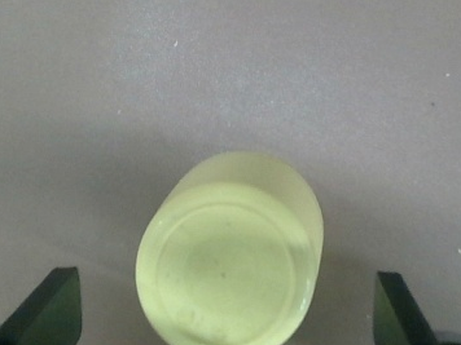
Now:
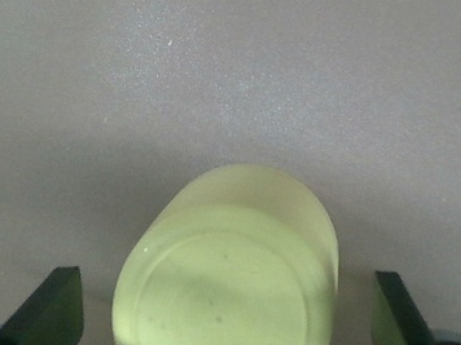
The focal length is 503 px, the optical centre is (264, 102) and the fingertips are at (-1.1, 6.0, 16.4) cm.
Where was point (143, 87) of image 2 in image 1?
[152, 83]
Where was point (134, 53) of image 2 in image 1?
[143, 53]
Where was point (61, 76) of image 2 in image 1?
[79, 73]
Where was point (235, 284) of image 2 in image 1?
[236, 246]
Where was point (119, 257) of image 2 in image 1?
[134, 232]
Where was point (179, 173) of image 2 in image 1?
[184, 159]
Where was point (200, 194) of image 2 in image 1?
[205, 174]
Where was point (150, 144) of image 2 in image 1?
[159, 133]
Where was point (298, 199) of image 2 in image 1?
[288, 180]
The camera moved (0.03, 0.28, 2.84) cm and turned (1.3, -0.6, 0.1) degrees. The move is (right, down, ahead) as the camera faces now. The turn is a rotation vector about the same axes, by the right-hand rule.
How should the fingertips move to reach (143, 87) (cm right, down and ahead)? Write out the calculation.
Same point in image 1: (152, 83)
Lens distortion: small
With the camera's turn undone = (152, 83) rotated by (-1.3, 0.6, -0.1) degrees = (158, 95)
Parallax in x = 158 − 143 = 15 px
Pixels from centre = 158 − 264 = -106 px
Depth = (focal length × move right − pixels from centre × move ahead) / parallax = (503 × 0.03 − (-106) × 2.84) / 15 = (15.09 − (-301.04)) / 15 = 316.13 / 15 = 21.1 cm
Right of the camera = (x − centre x) × depth / focal length = (143 − 264) × 21.1 / 503 = -5.1 cm
Down from the camera = (y − centre y) × depth / focal length = (87 − 102) × 21.1 / 503 = -0.6 cm
From the fingertips = (right, down, depth) − fingertips = (-5.1, -0.6, 21.1) − (-1.1, 6.0, 16.4) = (-4.0, -6.6, 4.7) cm
If I closed now, would that point be between the fingertips? no
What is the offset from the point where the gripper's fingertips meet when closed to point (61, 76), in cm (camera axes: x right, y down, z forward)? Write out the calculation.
Same point in image 1: (79, 73)
Lens distortion: small
With the camera's turn undone = (79, 73) rotated by (-1.3, 0.6, -0.1) degrees = (85, 85)
Parallax in x = 85 − 61 = 24 px
Pixels from centre = 85 − 264 = -179 px
Depth = (focal length × move right − pixels from centre × move ahead) / parallax = (503 × 0.03 − (-179) × 2.84) / 24 = (15.09 − (-508.36)) / 24 = 523.45 / 24 = 21.8 cm
Right of the camera = (x − centre x) × depth / focal length = (61 − 264) × 21.8 / 503 = -8.8 cm
Down from the camera = (y − centre y) × depth / focal length = (76 − 102) × 21.8 / 503 = -1.1 cm
From the fingertips = (right, down, depth) − fingertips = (-8.8, -1.1, 21.8) − (-1.1, 6.0, 16.4) = (-7.7, -7.1, 5.4) cm
If I closed now, would that point be between the fingertips? no
